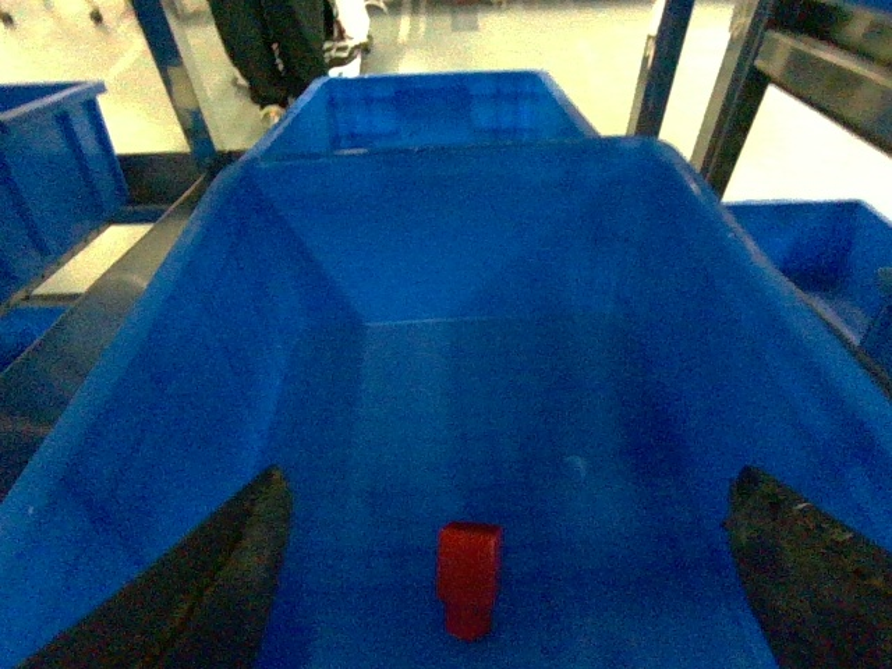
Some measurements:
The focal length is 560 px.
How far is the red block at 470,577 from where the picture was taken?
280 millimetres
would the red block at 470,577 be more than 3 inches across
no
